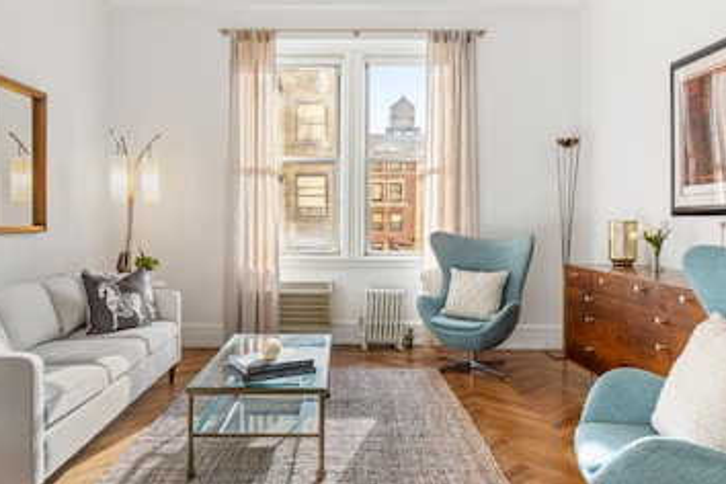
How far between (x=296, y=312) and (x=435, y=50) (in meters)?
2.66

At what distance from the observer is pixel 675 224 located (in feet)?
13.8

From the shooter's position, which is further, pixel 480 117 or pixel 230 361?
pixel 480 117

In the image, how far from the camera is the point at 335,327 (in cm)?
571

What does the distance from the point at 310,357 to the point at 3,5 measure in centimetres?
292

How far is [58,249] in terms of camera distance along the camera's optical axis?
4.45 metres

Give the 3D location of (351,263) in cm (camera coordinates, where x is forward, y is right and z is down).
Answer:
(576, -12, 20)

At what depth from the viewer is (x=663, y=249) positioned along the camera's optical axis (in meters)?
4.34

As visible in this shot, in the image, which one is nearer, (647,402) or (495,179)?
(647,402)

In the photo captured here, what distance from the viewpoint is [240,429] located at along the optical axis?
8.93 feet

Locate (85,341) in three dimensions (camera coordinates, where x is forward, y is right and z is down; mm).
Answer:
(3538, -1651, 588)

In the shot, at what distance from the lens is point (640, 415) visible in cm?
239

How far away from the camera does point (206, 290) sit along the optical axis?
18.0 feet

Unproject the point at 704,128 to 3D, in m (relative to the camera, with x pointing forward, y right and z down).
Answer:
(3.83, 2.01, -0.68)

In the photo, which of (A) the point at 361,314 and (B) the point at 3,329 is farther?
(A) the point at 361,314

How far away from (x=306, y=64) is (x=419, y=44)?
3.50 ft

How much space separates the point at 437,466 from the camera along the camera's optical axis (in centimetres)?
295

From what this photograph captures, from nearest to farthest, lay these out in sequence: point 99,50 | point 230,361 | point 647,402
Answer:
point 647,402 < point 230,361 < point 99,50

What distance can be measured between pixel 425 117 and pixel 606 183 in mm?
1620

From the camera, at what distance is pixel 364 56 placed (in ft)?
19.0

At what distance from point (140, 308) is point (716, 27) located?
3.94 m

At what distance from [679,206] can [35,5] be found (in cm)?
450

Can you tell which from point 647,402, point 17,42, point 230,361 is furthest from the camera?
point 17,42
